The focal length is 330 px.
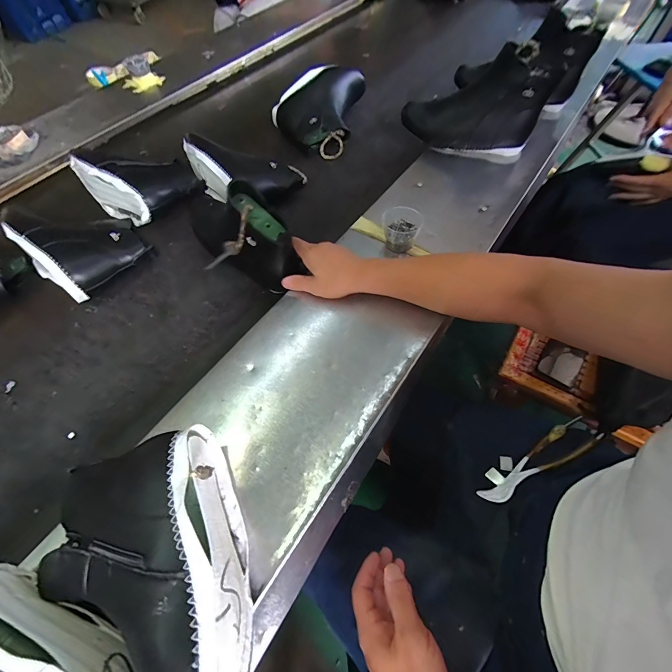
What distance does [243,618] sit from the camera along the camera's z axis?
30.0cm

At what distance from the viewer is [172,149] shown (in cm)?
79.2

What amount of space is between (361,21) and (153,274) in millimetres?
1370

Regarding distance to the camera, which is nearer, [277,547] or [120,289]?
[277,547]

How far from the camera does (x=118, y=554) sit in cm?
28.7

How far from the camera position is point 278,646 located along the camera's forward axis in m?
0.844

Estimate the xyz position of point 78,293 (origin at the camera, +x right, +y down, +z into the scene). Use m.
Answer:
(-0.416, -0.069, 0.541)

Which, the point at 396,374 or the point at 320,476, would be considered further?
the point at 396,374

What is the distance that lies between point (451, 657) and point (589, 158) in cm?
195.9

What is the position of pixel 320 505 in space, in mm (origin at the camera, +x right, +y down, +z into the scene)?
(-17, 185, 365)

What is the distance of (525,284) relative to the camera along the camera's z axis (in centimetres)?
38.5

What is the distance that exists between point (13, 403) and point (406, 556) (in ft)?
2.010

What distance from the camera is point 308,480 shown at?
38.5cm

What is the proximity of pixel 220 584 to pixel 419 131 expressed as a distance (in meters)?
0.817

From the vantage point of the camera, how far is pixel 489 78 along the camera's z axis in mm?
631

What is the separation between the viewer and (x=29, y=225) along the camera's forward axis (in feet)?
1.828

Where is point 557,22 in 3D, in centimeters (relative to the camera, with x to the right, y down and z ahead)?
(44.3, -62.9, 67.0)

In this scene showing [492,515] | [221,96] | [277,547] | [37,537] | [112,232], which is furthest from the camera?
[221,96]

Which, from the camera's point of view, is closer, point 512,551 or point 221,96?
point 512,551

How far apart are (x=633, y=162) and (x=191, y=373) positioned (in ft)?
3.559

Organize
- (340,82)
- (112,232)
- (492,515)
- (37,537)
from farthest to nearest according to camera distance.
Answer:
(340,82), (112,232), (492,515), (37,537)

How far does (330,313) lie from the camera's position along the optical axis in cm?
49.7

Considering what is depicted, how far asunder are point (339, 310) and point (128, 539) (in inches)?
13.87
